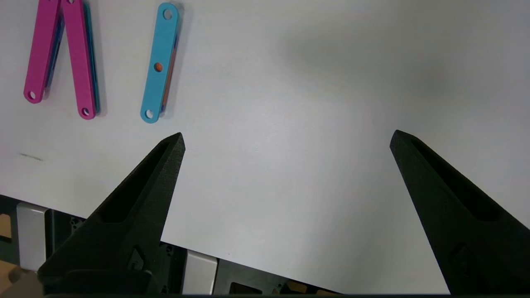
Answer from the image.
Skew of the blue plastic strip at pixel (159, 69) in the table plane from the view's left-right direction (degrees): 71
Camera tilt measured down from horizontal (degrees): 69
